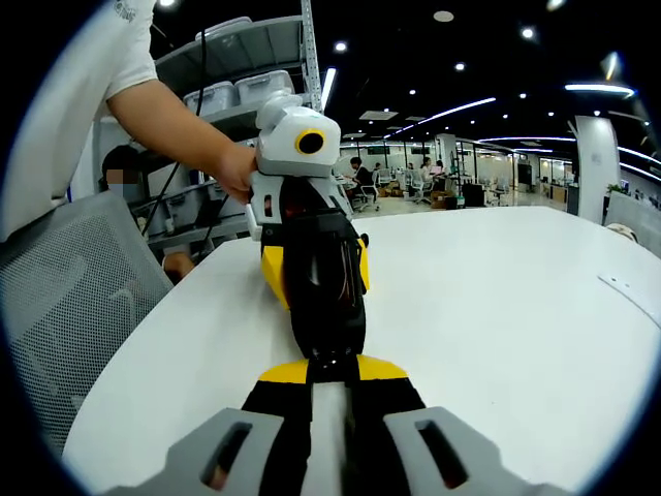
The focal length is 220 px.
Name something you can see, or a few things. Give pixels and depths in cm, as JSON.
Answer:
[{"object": "case", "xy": [324, 280], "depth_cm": 12.1}]

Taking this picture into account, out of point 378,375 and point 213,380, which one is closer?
point 378,375

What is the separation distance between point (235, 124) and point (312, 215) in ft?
3.598

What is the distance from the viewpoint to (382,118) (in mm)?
4810

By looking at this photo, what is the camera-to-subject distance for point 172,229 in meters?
1.108

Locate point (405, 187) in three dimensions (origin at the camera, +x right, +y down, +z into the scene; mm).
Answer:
(1812, -1741, 5175)

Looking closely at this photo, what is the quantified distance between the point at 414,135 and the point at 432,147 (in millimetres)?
588

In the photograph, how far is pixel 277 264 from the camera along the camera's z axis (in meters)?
0.158

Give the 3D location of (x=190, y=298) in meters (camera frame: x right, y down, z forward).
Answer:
(-0.177, 0.052, 0.226)

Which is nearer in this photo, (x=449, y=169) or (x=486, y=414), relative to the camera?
(x=486, y=414)

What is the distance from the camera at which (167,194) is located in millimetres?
1062

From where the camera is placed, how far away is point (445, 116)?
4298mm

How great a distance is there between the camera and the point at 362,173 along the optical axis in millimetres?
4385

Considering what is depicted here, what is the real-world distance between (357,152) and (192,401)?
19.615 feet

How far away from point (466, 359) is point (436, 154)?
6.177 m

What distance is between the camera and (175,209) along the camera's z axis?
110.5 centimetres

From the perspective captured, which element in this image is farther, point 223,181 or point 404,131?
point 404,131

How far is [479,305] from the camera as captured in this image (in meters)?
0.156
